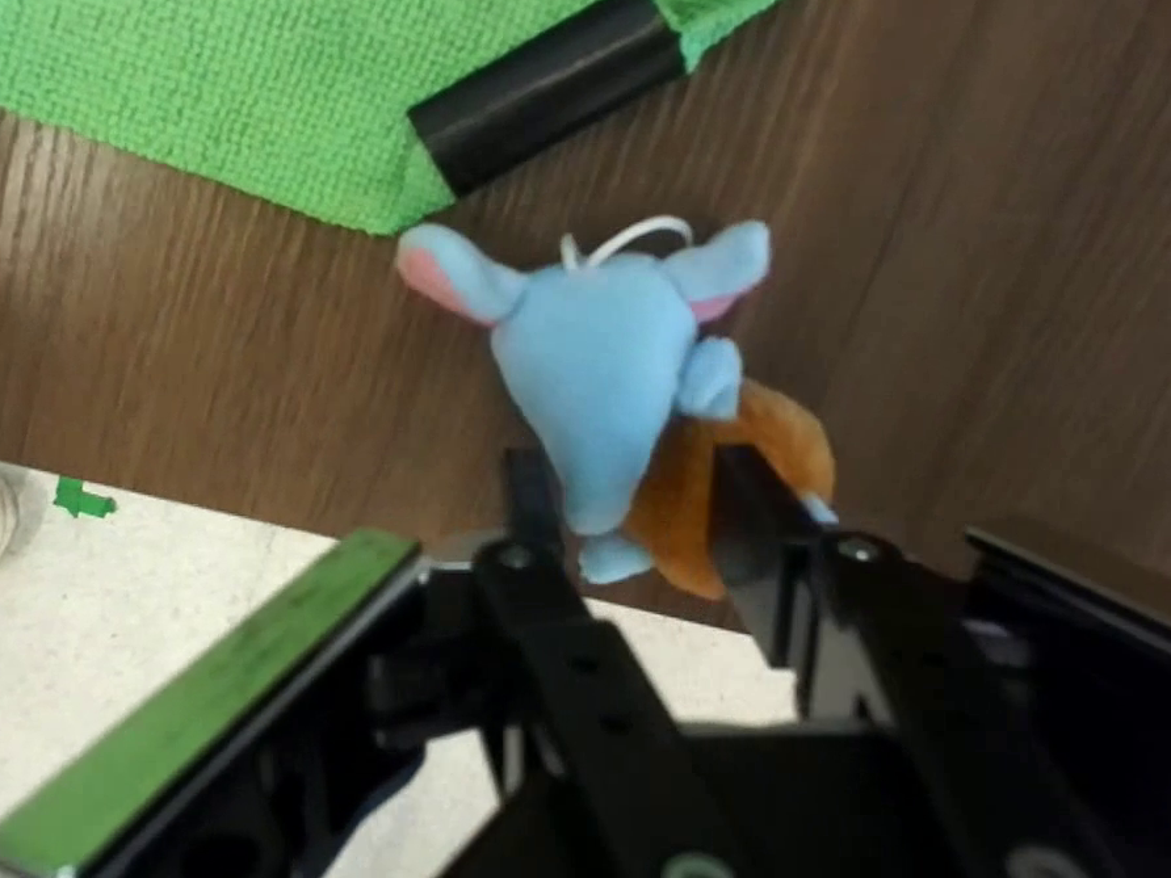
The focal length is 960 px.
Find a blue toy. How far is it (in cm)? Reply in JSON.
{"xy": [607, 361], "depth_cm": 16.9}
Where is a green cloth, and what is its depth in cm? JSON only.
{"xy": [234, 53], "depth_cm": 17.6}
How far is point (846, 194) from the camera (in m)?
0.19
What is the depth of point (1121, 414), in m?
0.21
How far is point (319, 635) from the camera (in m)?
0.11
